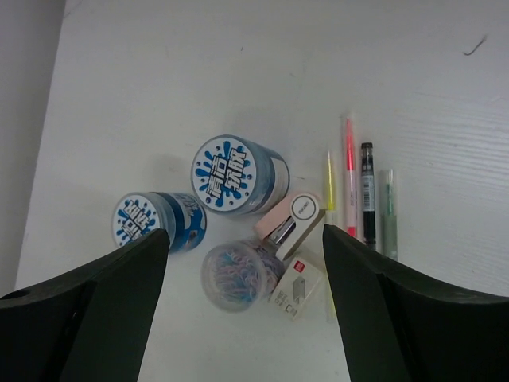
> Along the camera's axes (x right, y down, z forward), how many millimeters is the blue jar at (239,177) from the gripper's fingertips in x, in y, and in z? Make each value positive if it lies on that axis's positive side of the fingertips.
-7, -32, 96
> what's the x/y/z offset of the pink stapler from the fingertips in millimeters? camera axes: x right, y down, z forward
34, 7, 129
